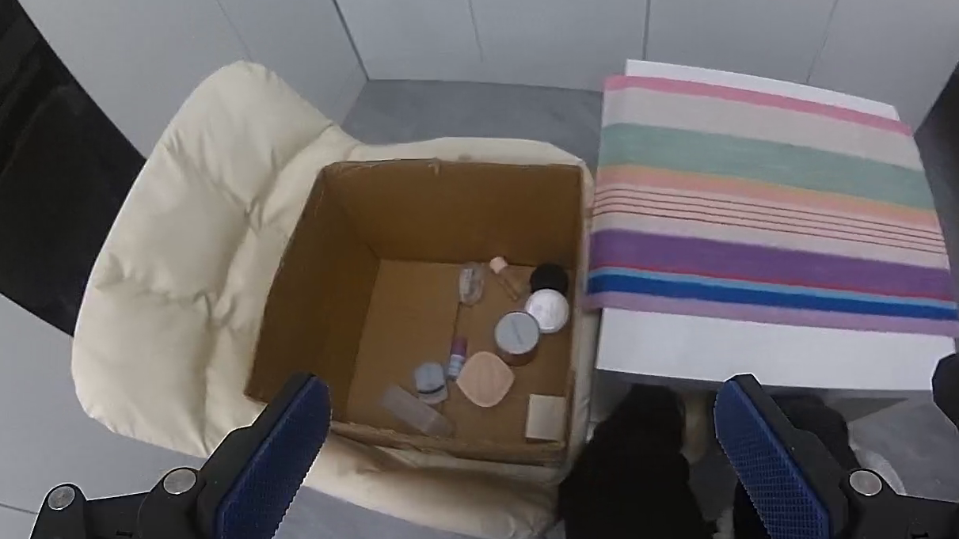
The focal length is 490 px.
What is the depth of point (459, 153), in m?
0.628
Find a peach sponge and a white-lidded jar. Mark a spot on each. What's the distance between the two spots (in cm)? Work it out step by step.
Peach sponge: pixel (485, 379), depth ≈ 56.1 cm
White-lidded jar: pixel (549, 310), depth ≈ 59.3 cm
Offset in the image plane ≈ 10.9 cm
Depth offset = 59.3 - 56.1 = 3.2 cm
Straight-line distance = √(offset in the image plane² + depth offset²) = √(10.9² + 3.2²) = 11.4 cm
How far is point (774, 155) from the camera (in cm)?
66.4
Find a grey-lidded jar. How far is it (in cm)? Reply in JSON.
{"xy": [517, 332], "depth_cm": 55.3}
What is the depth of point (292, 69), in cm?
113.5
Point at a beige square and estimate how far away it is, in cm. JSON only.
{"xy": [546, 415], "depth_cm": 51.0}
